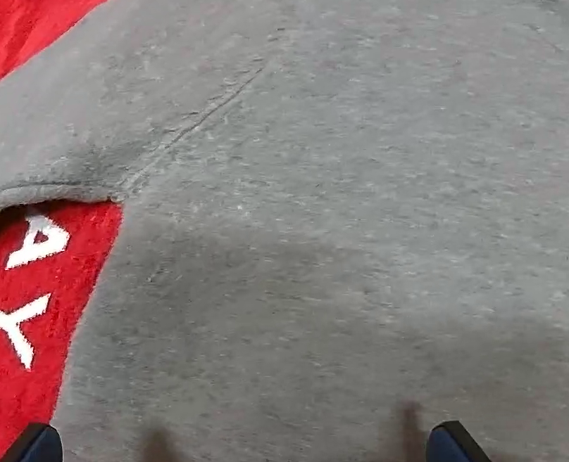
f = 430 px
Estimate the distance from the camera to the spot at pixel (382, 131). (Unit: millimetres) Return JSON.
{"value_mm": 150}
What's the range from the camera to the spot at pixel (275, 366), in millimetres? Return JSON.
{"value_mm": 133}
How far apart, point to point, are the spot at pixel (147, 136) and the spot at pixel (348, 311), in millimetres? Return JSON.
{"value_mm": 100}
Need depth of the spot at pixel (534, 152) from the camera. (Unit: millimetres) Return JSON.
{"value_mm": 143}
What's the z-distance of the spot at pixel (232, 247) from the camera, in millimetres? Return JSON.
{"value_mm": 145}
What's the as-the-crow-flies distance from the spot at pixel (298, 207) to the spot at pixel (382, 131), in millimetres? Return JSON.
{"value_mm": 42}
Is the spot at pixel (147, 136) nearer to the camera than the spot at pixel (348, 311), or the other way round? Return JSON.
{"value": "spot at pixel (348, 311)"}
Please tell me the depth of the spot at pixel (298, 207) as seen from the camera. (Unit: millimetres) Return JSON.
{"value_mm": 144}
